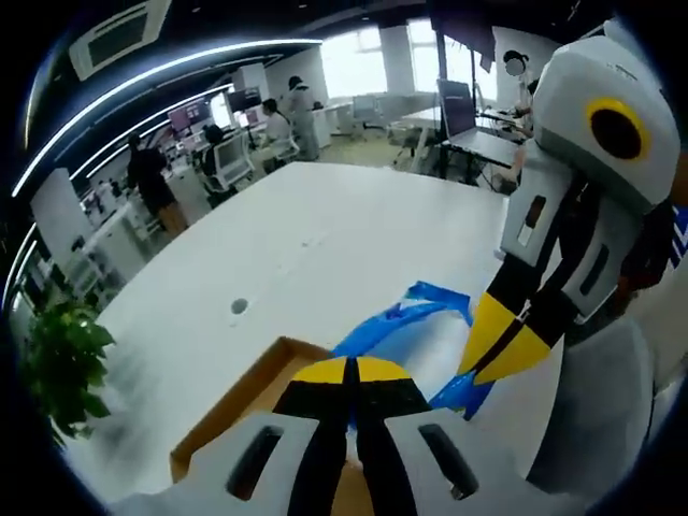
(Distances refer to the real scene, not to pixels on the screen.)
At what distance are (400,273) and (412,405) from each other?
0.384m

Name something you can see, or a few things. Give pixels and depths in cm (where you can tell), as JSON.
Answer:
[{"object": "potted plant", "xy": [59, 360]}, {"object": "open shoe box", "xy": [253, 398], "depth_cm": 26.8}, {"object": "white table", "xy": [312, 242], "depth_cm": 55.1}, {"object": "blue-and-white soft pack", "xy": [414, 328]}]

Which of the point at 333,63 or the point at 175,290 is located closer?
the point at 175,290

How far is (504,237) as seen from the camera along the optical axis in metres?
0.092

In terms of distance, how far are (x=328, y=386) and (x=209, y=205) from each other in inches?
125.50

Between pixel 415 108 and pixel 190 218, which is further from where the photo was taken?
pixel 415 108

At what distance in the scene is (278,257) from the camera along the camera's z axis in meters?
0.527

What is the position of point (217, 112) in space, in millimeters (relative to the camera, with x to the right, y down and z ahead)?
(-3469, -3698, 4211)

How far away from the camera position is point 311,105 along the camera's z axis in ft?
10.139

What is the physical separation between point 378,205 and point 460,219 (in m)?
0.231

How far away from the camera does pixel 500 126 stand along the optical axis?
1309mm

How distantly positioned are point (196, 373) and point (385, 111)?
4.724 meters

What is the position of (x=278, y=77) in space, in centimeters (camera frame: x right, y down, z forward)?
(-195.6, -473.9, 443.5)

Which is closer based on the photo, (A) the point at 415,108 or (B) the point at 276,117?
(B) the point at 276,117

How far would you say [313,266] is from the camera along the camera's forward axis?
0.488m

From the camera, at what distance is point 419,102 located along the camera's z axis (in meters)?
3.494

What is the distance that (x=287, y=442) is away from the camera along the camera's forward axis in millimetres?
42

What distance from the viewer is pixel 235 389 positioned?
0.254 metres
